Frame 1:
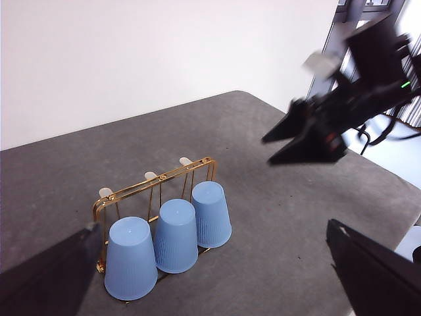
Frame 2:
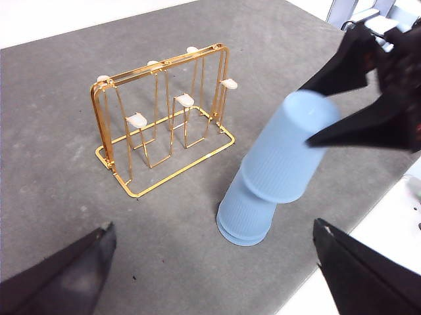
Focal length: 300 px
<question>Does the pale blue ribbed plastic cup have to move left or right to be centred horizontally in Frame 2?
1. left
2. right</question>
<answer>1.</answer>
